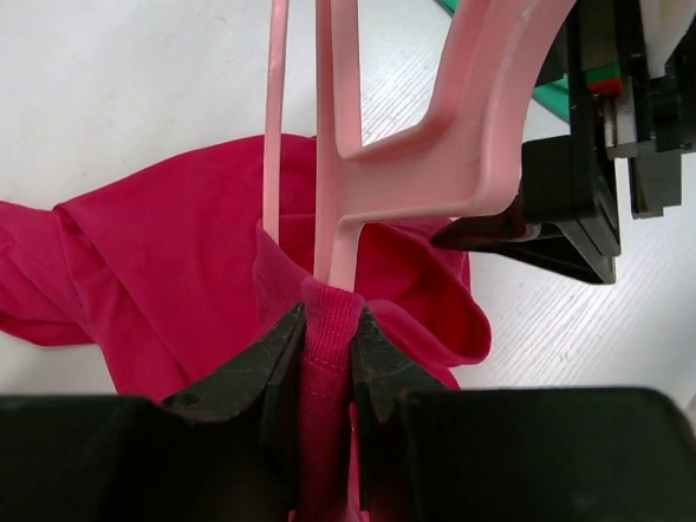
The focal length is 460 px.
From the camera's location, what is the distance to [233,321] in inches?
13.57

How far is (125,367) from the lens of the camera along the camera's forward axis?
32.8 centimetres

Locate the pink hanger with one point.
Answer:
[437, 151]

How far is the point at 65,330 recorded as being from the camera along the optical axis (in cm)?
35.1

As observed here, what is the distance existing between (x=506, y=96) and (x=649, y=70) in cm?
5.2

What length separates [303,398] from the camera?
4.29 inches

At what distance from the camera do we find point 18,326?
35.0 cm

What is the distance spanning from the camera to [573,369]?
1.171 feet

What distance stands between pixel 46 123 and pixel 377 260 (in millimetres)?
294

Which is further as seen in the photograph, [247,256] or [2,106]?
[2,106]

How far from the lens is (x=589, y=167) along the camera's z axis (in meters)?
0.108

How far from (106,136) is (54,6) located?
0.409ft

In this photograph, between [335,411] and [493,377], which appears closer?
[335,411]

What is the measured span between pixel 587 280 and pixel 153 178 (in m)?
0.314

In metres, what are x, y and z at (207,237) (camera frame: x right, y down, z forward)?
(-0.108, -0.018, 0.355)

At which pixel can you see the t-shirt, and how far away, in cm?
(179, 258), 35.3 cm

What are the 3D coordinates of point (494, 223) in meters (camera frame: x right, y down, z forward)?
(0.053, -0.013, 0.167)

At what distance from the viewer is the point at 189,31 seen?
38.4 centimetres

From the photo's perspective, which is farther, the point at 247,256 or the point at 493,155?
the point at 247,256
